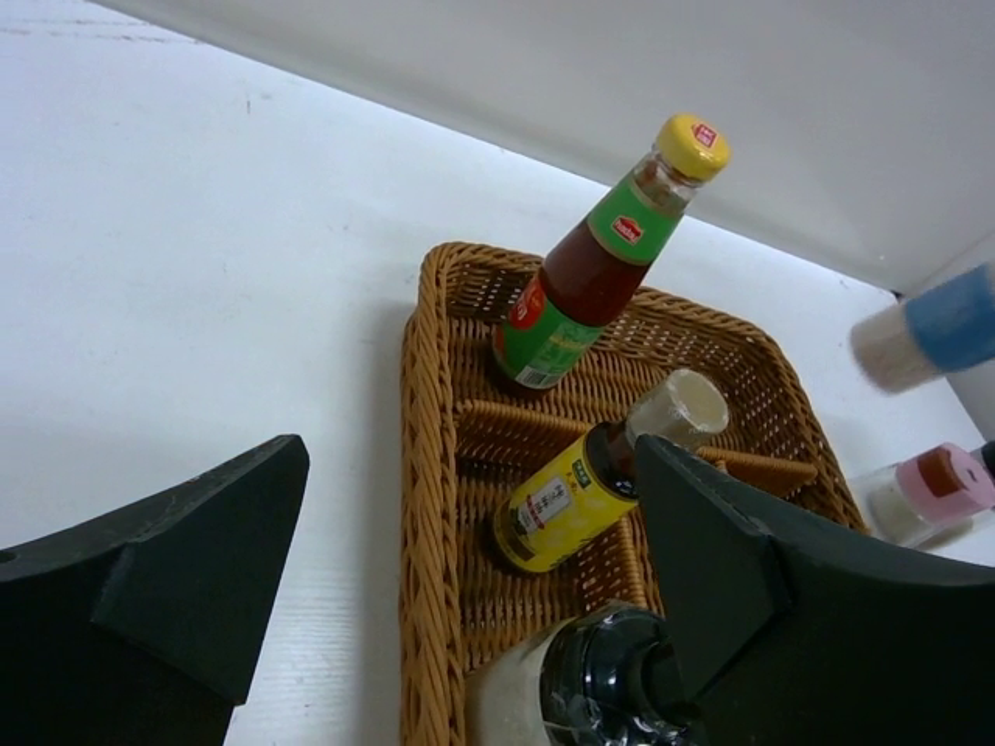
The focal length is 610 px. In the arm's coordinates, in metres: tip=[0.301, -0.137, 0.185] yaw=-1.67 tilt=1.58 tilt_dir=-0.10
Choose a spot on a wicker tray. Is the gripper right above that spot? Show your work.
Wicker tray: at (474, 442)
Going straight down, the gripper lands at: (309, 644)
Offset right in the image ≈ 0.063 m
Offset up in the image ≈ 0.104 m
Image right, in the arm's axes = (cos(yaw), sin(yaw)) = (cos(-1.67), sin(-1.67)) = (-0.099, -0.995)
Image up, in the arm's axes = (-sin(yaw), cos(yaw)) = (0.995, -0.099)
Move = offset right × image right + offset up × image up = 0.063 × (-0.099, -0.995) + 0.104 × (0.995, -0.099) = (0.097, -0.073) m
New position = tip + move = (0.301, -0.137) + (0.097, -0.073) = (0.398, -0.210) m
Distance to move = √(0.097² + (-0.073)²) = 0.121 m
Lined up (within 0.02 m)? 0.121 ≥ 0.02, so no
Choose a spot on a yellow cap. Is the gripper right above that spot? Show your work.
Yellow cap: at (692, 146)
Going straight down, the gripper lands at: (309, 644)
Offset right in the image ≈ 0.091 m
Offset up in the image ≈ 0.164 m
Image right, in the arm's axes = (cos(yaw), sin(yaw)) = (cos(-1.67), sin(-1.67)) = (-0.099, -0.995)
Image up, in the arm's axes = (-sin(yaw), cos(yaw)) = (0.995, -0.099)
Move = offset right × image right + offset up × image up = 0.091 × (-0.099, -0.995) + 0.164 × (0.995, -0.099) = (0.154, -0.107) m
New position = tip + move = (0.301, -0.137) + (0.154, -0.107) = (0.455, -0.244) m
Distance to move = √(0.154² + (-0.107)²) = 0.188 m
Lined up (within 0.02 m)? 0.188 ≥ 0.02, so no
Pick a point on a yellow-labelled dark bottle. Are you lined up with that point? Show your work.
Yellow-labelled dark bottle: at (571, 501)
Going straight down, the gripper lands at: (309, 644)
Offset right in the image ≈ 0.086 m
Offset up in the image ≈ 0.046 m
Image right, in the arm's axes = (cos(yaw), sin(yaw)) = (cos(-1.67), sin(-1.67)) = (-0.099, -0.995)
Image up, in the arm's axes = (-sin(yaw), cos(yaw)) = (0.995, -0.099)
Move = offset right × image right + offset up × image up = 0.086 × (-0.099, -0.995) + 0.046 × (0.995, -0.099) = (0.037, -0.090) m
New position = tip + move = (0.301, -0.137) + (0.037, -0.090) = (0.338, -0.227) m
Distance to move = √(0.037² + (-0.090)²) = 0.097 m
Lined up (within 0.02 m)? 0.097 ≥ 0.02, so no
